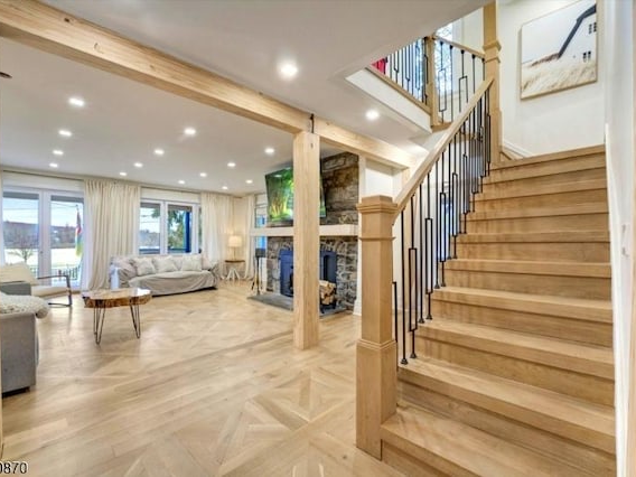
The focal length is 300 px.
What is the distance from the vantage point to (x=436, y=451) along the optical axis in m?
1.35

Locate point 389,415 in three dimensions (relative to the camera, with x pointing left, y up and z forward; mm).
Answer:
(-377, -934, 1587)

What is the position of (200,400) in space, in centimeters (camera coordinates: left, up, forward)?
(85, -118, 224)

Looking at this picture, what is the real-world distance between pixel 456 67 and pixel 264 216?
593 cm

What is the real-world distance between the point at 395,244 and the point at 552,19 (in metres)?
3.51

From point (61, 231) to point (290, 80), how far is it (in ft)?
22.1

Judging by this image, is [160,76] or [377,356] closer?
[377,356]

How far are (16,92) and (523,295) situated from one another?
15.3 ft

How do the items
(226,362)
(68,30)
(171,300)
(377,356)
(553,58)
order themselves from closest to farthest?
1. (377,356)
2. (68,30)
3. (226,362)
4. (553,58)
5. (171,300)

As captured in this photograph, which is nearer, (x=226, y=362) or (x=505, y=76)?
(x=226, y=362)

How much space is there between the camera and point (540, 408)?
1.30 meters

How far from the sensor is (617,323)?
1037 millimetres

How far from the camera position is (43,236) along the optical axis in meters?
6.38

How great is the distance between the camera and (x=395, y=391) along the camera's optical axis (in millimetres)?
1635

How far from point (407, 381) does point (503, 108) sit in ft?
13.6

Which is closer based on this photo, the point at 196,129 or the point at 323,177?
the point at 196,129

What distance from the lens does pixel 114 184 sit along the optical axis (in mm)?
7104

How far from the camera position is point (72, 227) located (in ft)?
22.4

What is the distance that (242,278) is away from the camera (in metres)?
9.02

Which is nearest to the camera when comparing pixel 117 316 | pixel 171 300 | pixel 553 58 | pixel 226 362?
pixel 226 362

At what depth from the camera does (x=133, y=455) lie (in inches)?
66.5

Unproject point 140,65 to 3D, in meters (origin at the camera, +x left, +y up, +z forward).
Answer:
(1.24, 1.21, 2.16)

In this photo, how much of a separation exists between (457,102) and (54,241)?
8.23 meters
